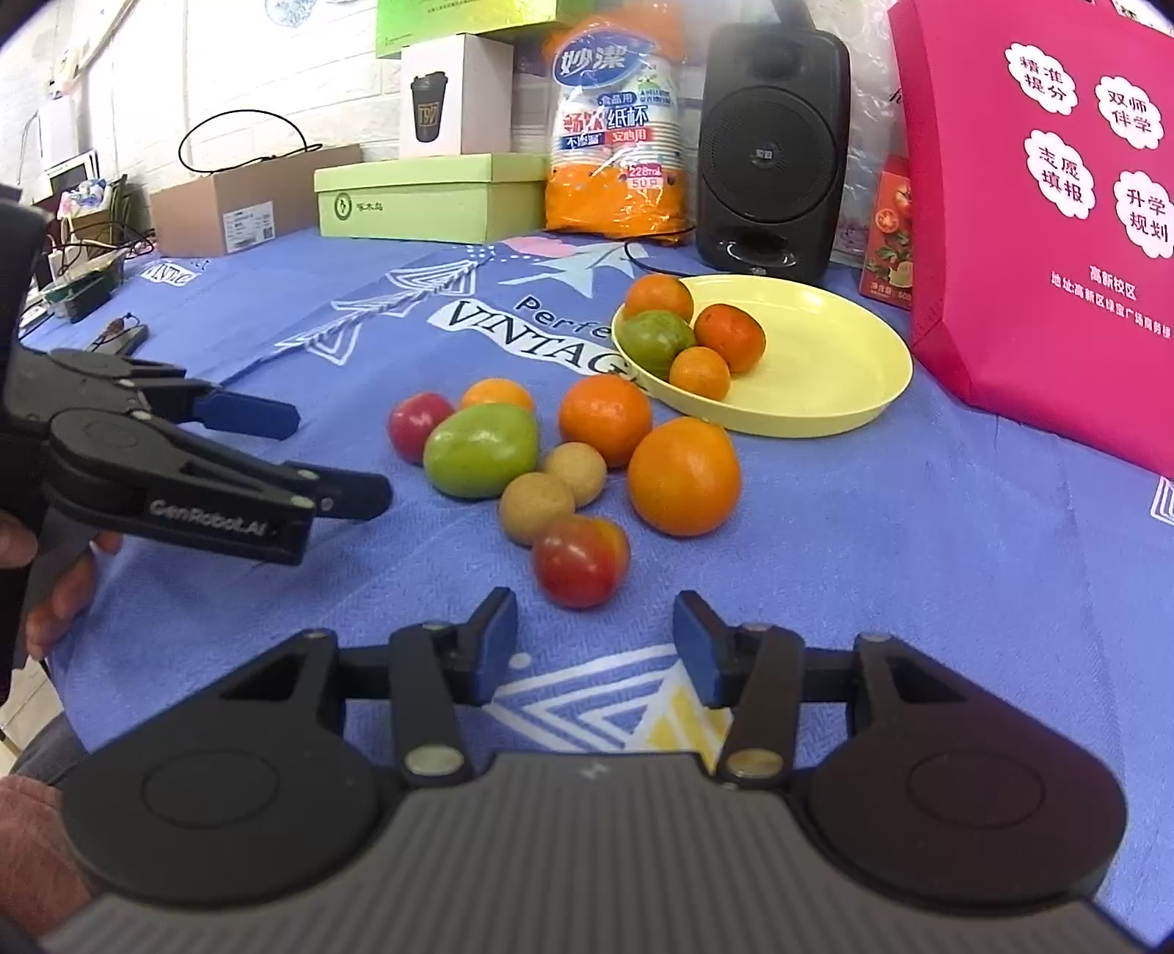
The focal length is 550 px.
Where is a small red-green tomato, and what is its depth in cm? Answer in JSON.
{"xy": [582, 560], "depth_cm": 16.0}
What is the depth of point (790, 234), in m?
0.400
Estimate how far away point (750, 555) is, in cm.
19.3
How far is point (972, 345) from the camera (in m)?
0.259
